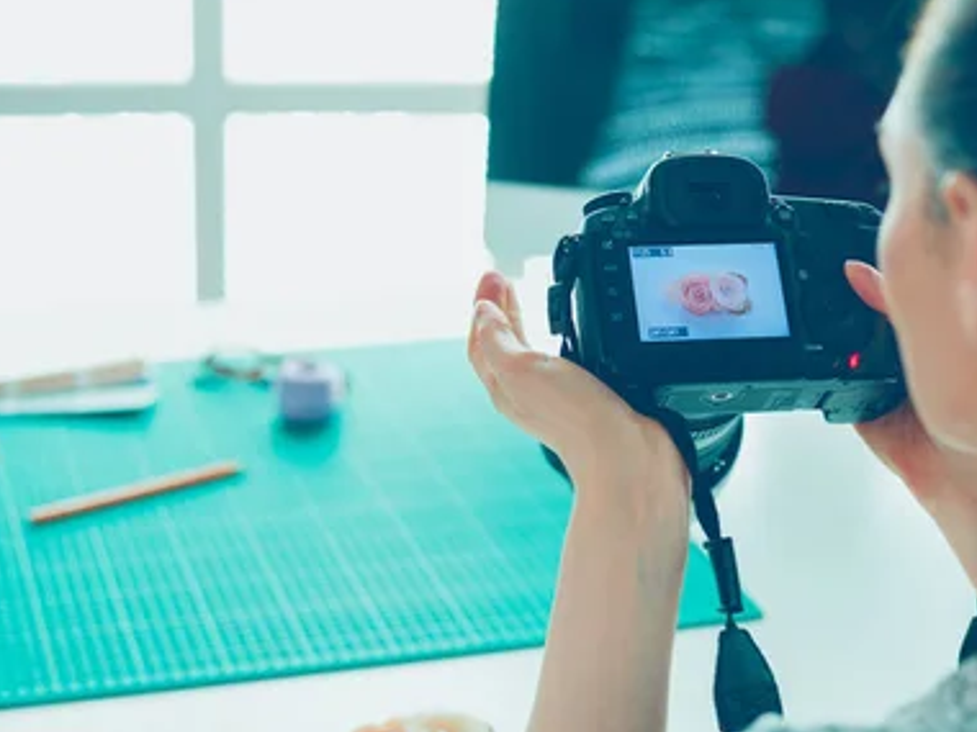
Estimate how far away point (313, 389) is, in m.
1.52
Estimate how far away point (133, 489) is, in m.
1.36
